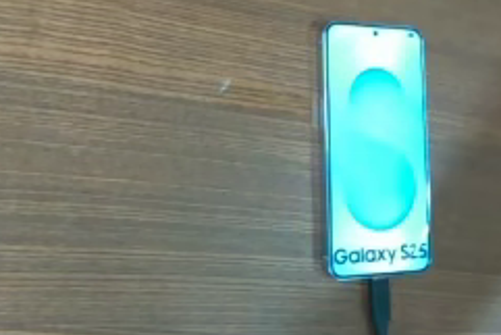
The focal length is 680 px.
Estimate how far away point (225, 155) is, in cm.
36.4
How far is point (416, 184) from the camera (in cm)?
39.8
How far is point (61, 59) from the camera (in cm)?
33.7
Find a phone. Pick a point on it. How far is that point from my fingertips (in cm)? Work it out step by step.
Where the fingertips would meet: at (200, 319), depth ~ 9.5 cm
Phone: at (375, 55), depth ~ 39.8 cm
Forward = object depth - fingertip depth = 39.8 - 9.5 = 30.3 cm
Right of the fingertips ~ 10.0 cm
Down from the fingertips ~ -4.9 cm
Distance = sqrt(forward**2 + right**2 + down**2) = sqrt(30.3**2 + 10.0**2 + (-4.9)**2) = 32.3 cm
